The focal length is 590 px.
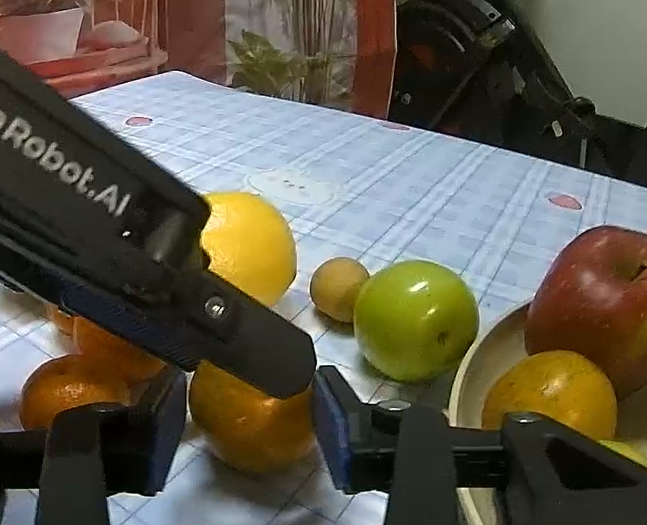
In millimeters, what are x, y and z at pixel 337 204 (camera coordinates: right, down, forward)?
(8, -35, 360)

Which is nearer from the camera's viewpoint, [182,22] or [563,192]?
[563,192]

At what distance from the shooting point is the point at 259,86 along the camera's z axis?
3.546 feet

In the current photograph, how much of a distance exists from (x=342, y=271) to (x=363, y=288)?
2.7cm

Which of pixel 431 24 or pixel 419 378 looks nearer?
pixel 419 378

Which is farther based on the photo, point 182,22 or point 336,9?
point 336,9

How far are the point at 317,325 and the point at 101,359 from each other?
0.330 feet

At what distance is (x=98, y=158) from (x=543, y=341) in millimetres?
161

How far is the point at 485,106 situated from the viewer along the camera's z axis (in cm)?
116.1

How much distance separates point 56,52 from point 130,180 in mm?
915

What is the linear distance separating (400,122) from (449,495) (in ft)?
4.37

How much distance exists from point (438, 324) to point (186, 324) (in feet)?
0.36

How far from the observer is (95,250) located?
0.09 m

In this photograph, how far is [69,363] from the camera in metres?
0.18

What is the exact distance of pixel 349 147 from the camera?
0.45m

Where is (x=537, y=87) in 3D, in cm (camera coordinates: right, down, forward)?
(33.1, -25.9, 84.1)

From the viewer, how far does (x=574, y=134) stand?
81.9cm

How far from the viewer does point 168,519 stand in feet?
0.54

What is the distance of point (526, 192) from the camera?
1.294 feet

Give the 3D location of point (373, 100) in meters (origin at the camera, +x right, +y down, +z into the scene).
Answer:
(0.111, -0.340, 1.233)

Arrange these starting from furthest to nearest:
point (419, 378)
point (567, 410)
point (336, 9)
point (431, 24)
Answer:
point (431, 24)
point (336, 9)
point (419, 378)
point (567, 410)

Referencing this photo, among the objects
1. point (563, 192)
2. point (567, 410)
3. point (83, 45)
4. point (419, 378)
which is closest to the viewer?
point (567, 410)

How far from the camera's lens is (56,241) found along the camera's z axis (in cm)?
8.7
